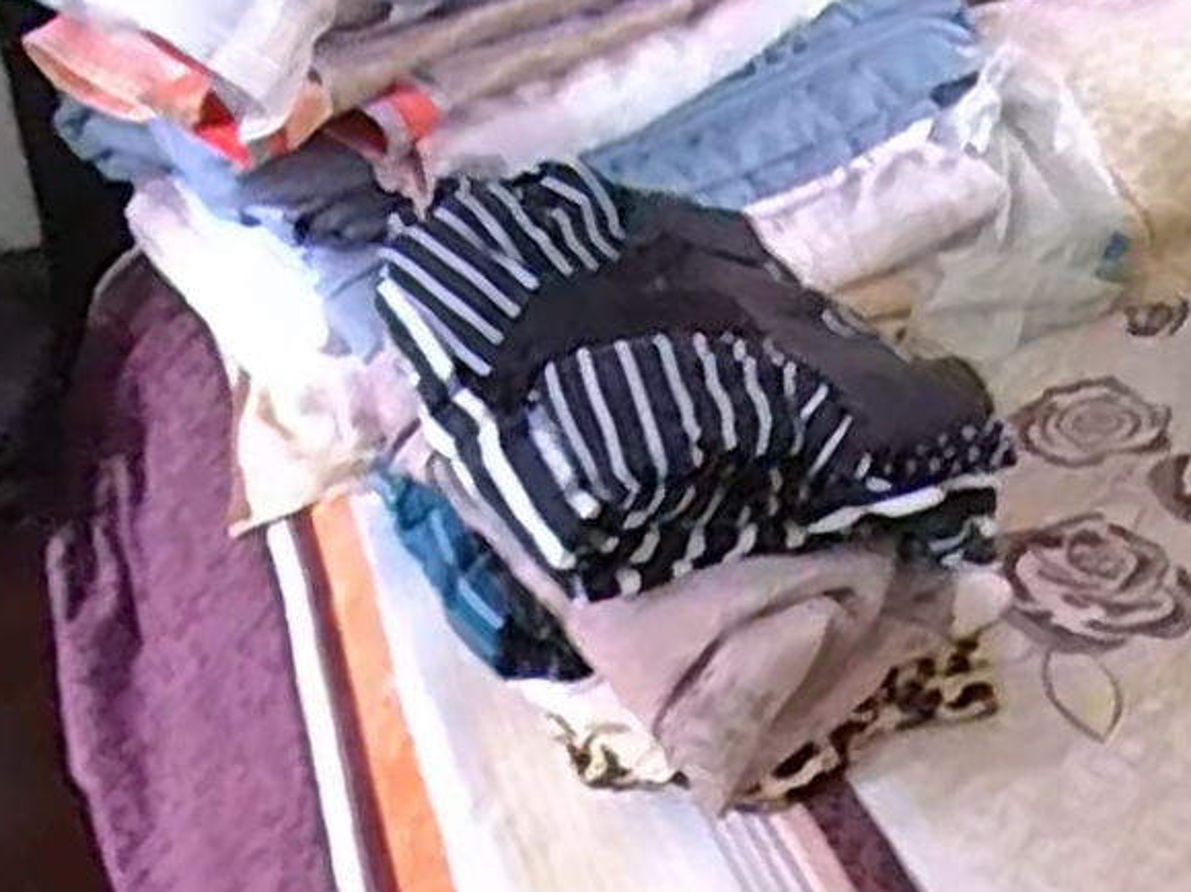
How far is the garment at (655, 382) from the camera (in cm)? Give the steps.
Edge pixels: (416, 385), (987, 385)
Real size ≈ 27.0 cm
Apparent size = 987 - 416 = 571 px
Focal length ≈ 1560 px
Distance from the camera = focal length * real size / apparent size = 1560 * 27.0 / 571 = 73.8 cm
